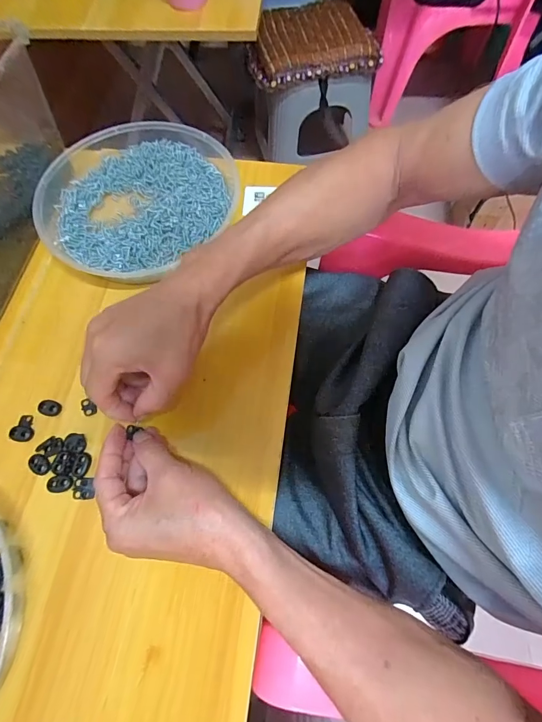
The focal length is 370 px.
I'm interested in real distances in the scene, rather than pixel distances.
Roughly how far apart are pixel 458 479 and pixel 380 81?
1.27m

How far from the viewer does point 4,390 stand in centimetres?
36.3

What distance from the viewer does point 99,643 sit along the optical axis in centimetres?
28.1

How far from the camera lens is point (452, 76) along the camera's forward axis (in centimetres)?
112.6

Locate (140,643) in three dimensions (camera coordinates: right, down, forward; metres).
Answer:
(-0.100, 0.217, 0.284)

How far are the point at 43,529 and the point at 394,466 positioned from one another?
1.017ft

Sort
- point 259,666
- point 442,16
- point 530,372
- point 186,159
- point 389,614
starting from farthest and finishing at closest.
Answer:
1. point 442,16
2. point 186,159
3. point 259,666
4. point 389,614
5. point 530,372

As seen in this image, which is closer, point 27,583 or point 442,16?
point 27,583

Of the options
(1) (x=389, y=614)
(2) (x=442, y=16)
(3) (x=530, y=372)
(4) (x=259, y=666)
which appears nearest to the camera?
(3) (x=530, y=372)

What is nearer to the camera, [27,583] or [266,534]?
[266,534]

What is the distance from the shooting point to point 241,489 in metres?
0.33

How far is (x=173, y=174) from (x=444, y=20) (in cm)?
102.9

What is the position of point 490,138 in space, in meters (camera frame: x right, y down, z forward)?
(0.155, -0.158, 0.261)

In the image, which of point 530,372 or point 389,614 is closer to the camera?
point 530,372

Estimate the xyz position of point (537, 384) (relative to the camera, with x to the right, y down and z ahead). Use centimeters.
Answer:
(16.7, 1.5, 23.1)

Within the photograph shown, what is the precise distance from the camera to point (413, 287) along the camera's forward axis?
0.40 metres

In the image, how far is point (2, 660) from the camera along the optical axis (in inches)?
10.79

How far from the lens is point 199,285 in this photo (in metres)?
0.29

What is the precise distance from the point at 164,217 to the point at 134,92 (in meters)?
0.69

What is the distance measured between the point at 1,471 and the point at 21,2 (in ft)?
2.89

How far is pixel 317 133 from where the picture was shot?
1.22 meters

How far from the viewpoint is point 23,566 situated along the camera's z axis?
307 millimetres

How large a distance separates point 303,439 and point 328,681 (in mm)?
207
